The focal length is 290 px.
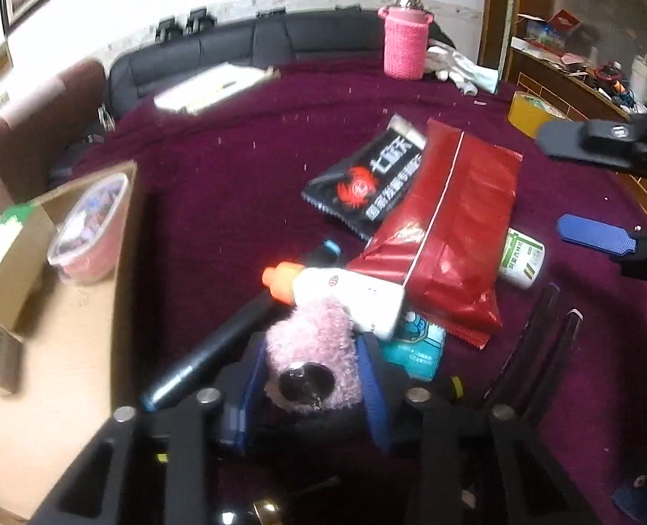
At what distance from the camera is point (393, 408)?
2.81 inches

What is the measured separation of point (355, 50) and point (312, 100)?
113.3 cm

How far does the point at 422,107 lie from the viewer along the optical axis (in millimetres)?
357

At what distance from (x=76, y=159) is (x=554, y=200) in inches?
59.24

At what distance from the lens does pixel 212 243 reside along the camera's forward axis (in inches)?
7.94

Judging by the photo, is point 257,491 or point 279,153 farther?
point 279,153

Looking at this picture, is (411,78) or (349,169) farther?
(411,78)

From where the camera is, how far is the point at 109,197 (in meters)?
0.188

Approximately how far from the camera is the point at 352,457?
11.5 centimetres

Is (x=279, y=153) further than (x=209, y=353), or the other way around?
(x=279, y=153)

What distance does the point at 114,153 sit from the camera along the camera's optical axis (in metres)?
0.310

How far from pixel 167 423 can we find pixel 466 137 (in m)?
0.237

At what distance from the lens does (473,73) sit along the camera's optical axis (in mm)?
422

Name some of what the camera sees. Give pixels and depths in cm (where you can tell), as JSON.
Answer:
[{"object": "carton", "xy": [0, 258]}, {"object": "black snack pouch", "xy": [371, 183], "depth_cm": 18.7}, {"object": "clear tub", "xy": [89, 230]}, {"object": "black marker", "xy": [211, 352], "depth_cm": 13.7}]

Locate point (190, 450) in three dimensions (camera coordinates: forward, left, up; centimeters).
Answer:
(5.2, 3.1, -4.5)

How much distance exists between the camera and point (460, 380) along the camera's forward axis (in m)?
0.136

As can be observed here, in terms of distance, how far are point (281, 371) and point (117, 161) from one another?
14.51 inches

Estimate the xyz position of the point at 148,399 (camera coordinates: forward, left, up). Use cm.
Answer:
(11.7, 9.0, -7.1)
